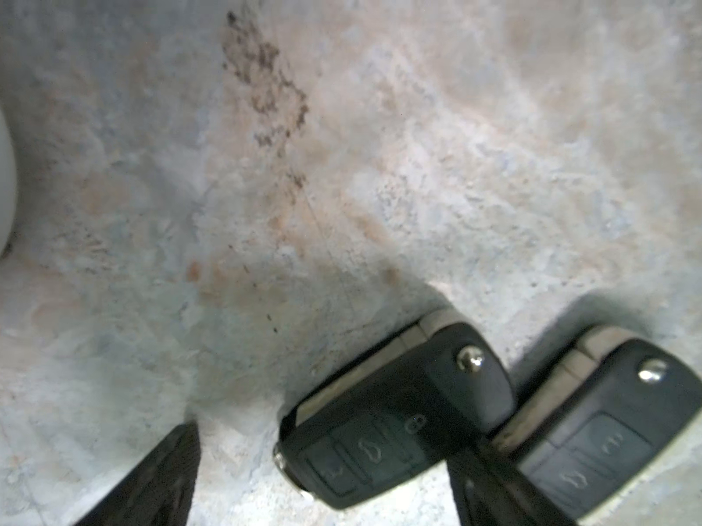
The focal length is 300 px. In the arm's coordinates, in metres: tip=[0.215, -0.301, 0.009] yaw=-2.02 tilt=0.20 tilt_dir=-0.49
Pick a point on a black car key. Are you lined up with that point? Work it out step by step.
Black car key: at (397, 411)
Going straight down, the gripper lands at: (321, 433)
Error right in the image: about 0.020 m
Error up in the image: about 0.018 m
Image right, in the arm's axes = (cos(yaw), sin(yaw)) = (cos(-2.02), sin(-2.02)) = (-0.434, -0.901)
Image up, in the arm's axes = (-sin(yaw), cos(yaw)) = (0.901, -0.434)
Move = error right * image right + error up * image up = 0.020 * (-0.434, -0.901) + 0.018 * (0.901, -0.434) = (0.008, -0.026) m
New position = tip + move = (0.215, -0.301) + (0.008, -0.026) = (0.223, -0.327) m
Length of the move = sqrt(0.008^2 + (-0.026)^2) = 0.027 m
Lined up (within 0.02 m)? 0.027 >= 0.02, so no
